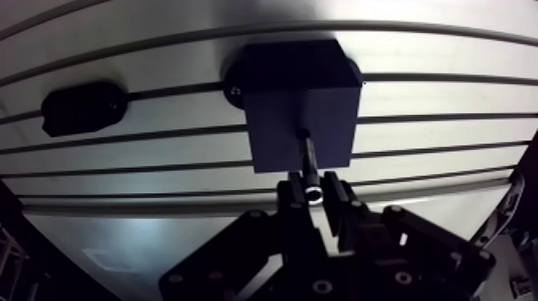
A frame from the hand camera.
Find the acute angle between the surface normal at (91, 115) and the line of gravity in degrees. 18
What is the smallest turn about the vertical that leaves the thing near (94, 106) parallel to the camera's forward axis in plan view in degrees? 89
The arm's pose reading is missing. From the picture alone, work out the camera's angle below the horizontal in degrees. 45
